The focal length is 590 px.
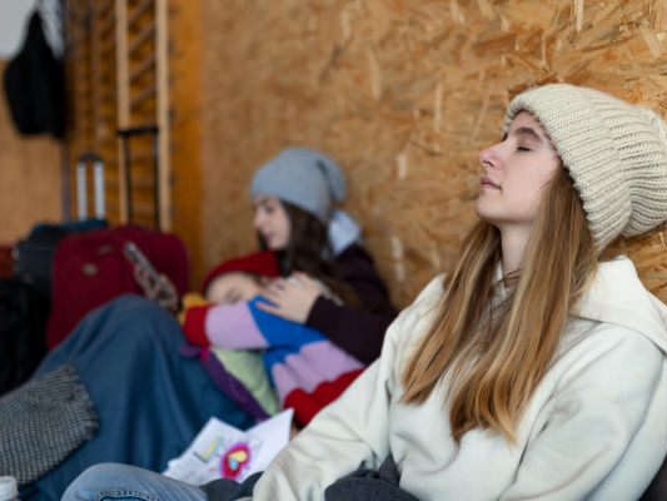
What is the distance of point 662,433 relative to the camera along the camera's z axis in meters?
0.79

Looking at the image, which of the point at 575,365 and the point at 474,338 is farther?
the point at 474,338

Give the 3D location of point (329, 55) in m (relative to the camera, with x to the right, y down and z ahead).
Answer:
(-0.01, -0.65, 1.97)

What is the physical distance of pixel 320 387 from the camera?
141cm

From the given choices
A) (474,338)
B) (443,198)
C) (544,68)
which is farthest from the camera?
(443,198)

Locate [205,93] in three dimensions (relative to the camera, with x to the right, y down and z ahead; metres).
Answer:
(-0.65, -0.80, 2.97)

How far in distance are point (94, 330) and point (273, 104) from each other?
120cm

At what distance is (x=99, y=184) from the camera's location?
107 inches

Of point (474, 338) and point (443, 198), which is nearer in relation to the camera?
point (474, 338)

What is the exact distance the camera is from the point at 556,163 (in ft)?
3.08

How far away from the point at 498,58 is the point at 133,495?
1167 millimetres

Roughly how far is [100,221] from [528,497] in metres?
2.02

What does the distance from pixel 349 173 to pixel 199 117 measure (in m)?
1.39

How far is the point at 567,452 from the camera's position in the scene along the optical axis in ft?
2.54

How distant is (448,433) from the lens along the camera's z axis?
944mm

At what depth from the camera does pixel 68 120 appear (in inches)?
181

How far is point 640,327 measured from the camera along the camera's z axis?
0.83m

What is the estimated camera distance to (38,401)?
4.38 feet

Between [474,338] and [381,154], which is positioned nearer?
[474,338]

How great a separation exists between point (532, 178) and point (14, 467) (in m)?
1.15

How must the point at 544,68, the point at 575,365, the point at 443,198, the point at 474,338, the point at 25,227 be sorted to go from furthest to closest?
the point at 25,227, the point at 443,198, the point at 544,68, the point at 474,338, the point at 575,365

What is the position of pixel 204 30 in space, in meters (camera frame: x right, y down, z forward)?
(-0.65, -1.10, 2.93)

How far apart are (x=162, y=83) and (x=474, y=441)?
8.13 feet
